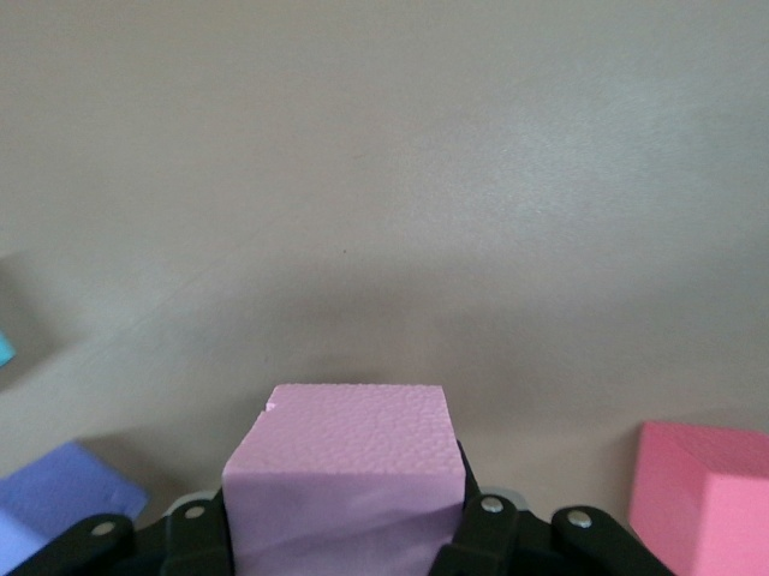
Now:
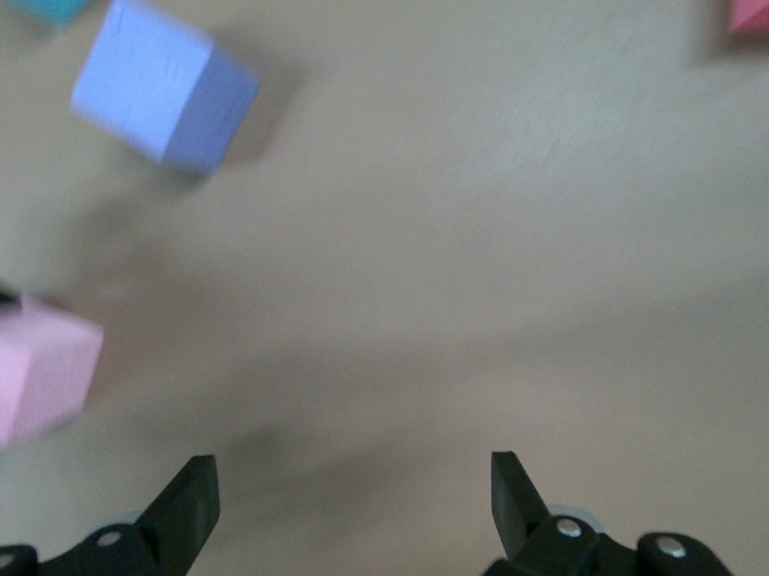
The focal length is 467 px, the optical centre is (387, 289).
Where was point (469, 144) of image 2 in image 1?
out of view
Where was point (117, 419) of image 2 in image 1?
out of view
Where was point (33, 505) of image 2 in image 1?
out of view
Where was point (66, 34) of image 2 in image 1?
out of view
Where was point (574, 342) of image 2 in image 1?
out of view
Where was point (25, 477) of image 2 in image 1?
out of view
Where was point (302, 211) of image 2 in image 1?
out of view
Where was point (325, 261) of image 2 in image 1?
out of view
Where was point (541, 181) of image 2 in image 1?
out of view
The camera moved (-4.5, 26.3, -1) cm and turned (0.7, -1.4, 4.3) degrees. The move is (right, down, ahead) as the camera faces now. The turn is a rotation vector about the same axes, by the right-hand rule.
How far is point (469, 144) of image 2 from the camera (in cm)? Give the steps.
Same point in image 1: out of view, so can't triangulate
Depth ≈ 27.8 cm
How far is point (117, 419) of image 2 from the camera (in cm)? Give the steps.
Same point in image 1: out of view, so can't triangulate
Depth ≈ 32.2 cm
